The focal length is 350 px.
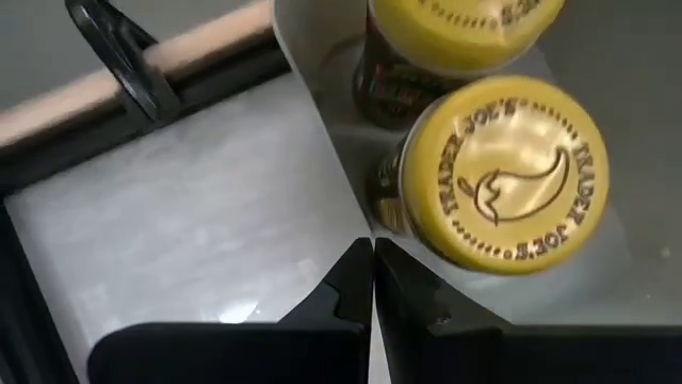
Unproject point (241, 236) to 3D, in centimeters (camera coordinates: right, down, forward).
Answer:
(-5.4, 2.2, 18.5)

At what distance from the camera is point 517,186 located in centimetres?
7.4

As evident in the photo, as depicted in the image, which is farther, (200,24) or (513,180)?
(200,24)

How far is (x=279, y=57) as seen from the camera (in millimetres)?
177

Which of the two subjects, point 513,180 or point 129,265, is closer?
point 513,180

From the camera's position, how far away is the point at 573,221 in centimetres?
7.5

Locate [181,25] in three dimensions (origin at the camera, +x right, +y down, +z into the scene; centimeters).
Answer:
(-9.0, -9.5, 19.1)

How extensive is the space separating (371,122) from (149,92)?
0.105 m

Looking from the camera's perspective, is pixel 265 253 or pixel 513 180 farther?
pixel 265 253

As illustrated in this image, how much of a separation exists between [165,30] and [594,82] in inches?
9.30

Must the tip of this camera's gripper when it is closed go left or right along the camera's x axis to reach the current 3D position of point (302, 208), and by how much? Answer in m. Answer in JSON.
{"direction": "left", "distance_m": 0.032}

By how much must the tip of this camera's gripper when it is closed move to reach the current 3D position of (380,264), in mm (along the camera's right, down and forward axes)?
(-1, -2, -23)

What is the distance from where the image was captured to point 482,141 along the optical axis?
0.074m

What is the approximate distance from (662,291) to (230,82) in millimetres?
248

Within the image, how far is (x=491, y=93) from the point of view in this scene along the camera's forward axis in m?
0.074

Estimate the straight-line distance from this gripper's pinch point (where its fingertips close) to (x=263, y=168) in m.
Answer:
0.097

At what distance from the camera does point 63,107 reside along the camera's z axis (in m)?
0.161

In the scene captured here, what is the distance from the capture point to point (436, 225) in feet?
0.244

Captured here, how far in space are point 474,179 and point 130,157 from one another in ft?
0.597

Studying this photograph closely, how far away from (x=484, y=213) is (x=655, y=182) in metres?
0.179

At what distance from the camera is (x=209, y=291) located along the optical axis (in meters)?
0.185

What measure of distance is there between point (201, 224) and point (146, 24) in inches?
4.61

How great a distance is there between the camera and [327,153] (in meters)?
0.184

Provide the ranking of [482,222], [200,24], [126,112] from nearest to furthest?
1. [482,222]
2. [126,112]
3. [200,24]

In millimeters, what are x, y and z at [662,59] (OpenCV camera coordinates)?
(171, -73, 184)

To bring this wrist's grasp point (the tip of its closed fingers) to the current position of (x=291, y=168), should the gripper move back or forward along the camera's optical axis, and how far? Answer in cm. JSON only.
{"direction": "forward", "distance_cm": 7.5}

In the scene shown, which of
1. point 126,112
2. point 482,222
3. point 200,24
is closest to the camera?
point 482,222
